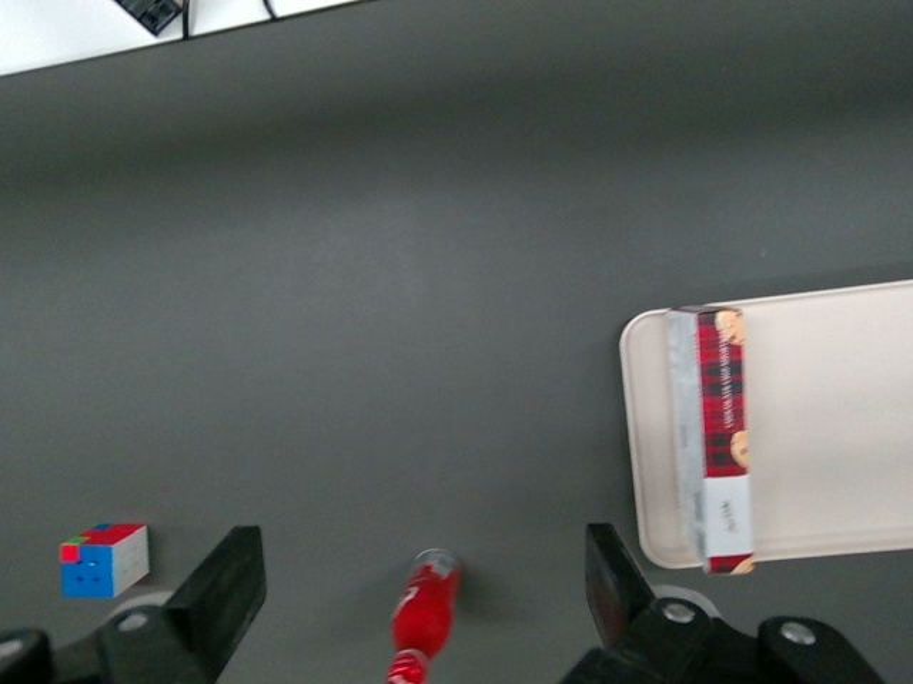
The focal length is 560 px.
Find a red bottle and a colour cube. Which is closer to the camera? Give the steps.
Red bottle: at (425, 617), depth ≈ 48.2 cm
Colour cube: at (103, 559), depth ≈ 57.8 cm
Depths: 48.2 < 57.8
Closer to the camera: red bottle
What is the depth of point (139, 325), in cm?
60.3
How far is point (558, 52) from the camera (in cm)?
55.4
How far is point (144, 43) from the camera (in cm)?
58.8
